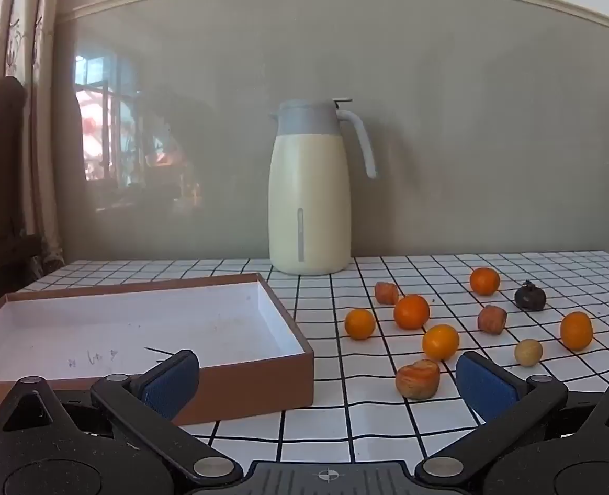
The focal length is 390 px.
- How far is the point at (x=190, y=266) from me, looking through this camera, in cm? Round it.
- 69 centimeters
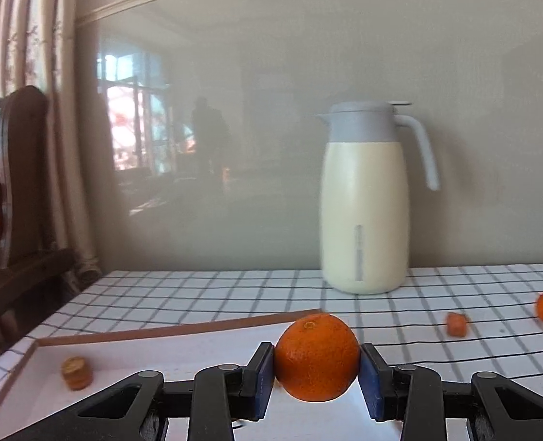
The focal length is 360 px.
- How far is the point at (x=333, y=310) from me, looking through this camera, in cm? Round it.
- 48 centimeters
